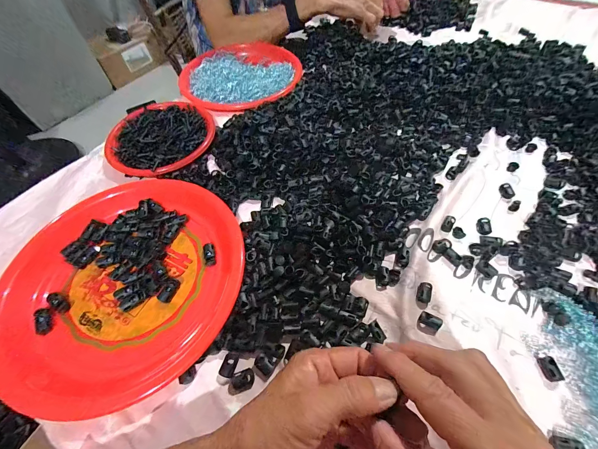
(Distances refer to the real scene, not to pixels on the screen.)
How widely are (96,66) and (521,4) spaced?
65.24 inches

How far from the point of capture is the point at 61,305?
0.966 feet

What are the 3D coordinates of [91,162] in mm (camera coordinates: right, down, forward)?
(-313, -94, 411)

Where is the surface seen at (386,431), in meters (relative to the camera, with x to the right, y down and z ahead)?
(0.056, 0.132, 0.173)

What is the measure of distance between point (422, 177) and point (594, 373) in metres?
0.252

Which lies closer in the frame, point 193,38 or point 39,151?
point 193,38

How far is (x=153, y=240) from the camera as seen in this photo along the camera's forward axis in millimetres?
333

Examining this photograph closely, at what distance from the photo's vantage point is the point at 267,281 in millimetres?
299

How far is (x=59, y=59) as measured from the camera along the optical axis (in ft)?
3.889

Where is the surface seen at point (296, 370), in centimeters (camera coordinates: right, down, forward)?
(-0.2, 10.7, 19.9)

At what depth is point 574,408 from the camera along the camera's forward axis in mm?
230

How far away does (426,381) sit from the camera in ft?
0.546

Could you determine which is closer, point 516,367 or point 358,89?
point 516,367

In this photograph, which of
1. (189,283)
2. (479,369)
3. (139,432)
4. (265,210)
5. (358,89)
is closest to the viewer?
(479,369)

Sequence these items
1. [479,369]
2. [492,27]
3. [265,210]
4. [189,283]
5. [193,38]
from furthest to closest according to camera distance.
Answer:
[193,38] → [492,27] → [265,210] → [189,283] → [479,369]

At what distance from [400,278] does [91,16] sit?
1.777m

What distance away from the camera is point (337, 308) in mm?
281

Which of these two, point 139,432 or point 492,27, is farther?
point 492,27

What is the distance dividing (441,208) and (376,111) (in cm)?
19.2

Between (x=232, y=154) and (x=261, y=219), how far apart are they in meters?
0.120

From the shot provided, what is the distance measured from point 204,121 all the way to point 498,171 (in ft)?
1.446

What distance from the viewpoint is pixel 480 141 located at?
0.405 metres

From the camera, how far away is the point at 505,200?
0.352 metres
